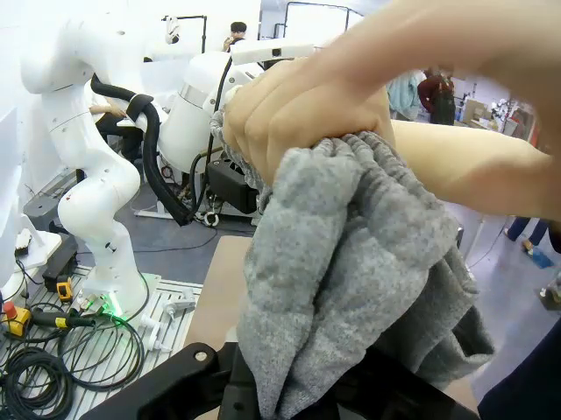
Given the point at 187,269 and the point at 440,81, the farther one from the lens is the point at 440,81.
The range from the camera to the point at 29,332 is 0.63 metres.
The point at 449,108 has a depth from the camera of 3.37 metres.
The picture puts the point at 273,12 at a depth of 4.32 metres.
